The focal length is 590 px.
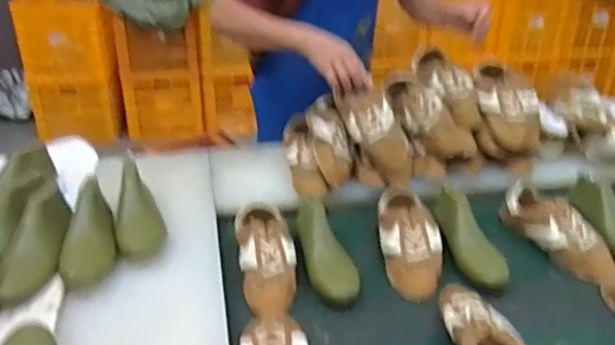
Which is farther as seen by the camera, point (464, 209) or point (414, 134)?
point (414, 134)

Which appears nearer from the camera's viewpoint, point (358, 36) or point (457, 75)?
point (457, 75)

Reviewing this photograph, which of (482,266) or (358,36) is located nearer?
(482,266)

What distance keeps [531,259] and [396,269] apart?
266mm

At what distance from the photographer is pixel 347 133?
1.251 meters

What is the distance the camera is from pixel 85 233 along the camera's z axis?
38.01 inches

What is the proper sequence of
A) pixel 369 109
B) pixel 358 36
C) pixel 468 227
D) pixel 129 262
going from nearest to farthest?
pixel 129 262
pixel 468 227
pixel 369 109
pixel 358 36

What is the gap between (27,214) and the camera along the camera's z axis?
37.72 inches

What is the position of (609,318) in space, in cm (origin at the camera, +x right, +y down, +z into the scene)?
(47.9, 23.1, 93.7)

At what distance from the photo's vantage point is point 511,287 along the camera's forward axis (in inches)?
39.52

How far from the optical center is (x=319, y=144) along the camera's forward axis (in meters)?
1.236

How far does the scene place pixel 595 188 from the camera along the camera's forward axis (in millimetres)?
1173

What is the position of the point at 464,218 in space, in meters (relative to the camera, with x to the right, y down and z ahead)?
(0.287, 0.085, 1.082)

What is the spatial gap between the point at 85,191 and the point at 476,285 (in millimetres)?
681

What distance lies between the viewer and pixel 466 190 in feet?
4.318

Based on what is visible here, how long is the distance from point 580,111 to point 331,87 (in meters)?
0.581

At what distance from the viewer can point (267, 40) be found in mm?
1311

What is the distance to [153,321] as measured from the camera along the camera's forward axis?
32.92 inches

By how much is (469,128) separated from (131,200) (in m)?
0.699

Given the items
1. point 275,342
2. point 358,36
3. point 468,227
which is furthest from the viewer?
point 358,36

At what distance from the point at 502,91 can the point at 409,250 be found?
500mm

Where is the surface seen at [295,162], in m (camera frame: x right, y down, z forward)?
(-0.025, -0.022, 1.240)

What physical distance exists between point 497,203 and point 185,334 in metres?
0.741
